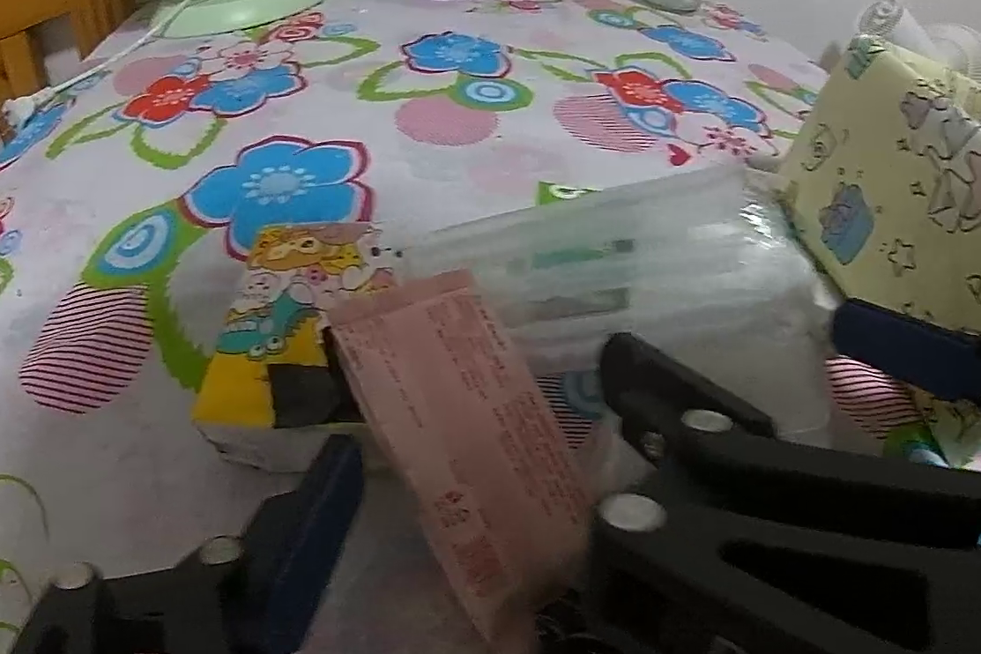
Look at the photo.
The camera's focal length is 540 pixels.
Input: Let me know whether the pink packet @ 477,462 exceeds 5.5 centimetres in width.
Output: nope
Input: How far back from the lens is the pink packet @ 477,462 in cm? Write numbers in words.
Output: eleven centimetres
